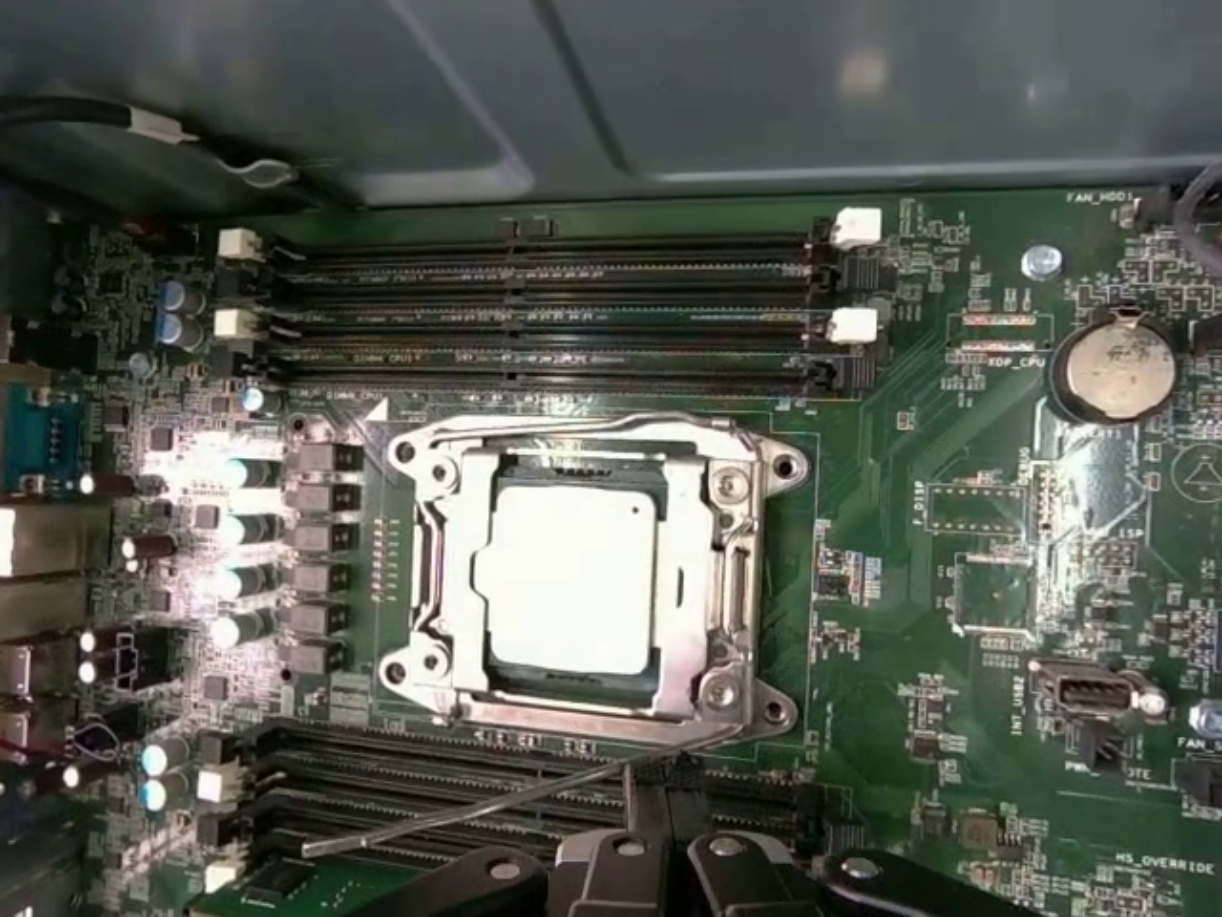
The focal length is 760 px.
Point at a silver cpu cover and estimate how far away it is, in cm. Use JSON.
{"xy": [587, 549], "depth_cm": 17.4}
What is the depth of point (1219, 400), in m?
0.15
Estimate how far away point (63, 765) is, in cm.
20.6
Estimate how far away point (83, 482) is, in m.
0.20
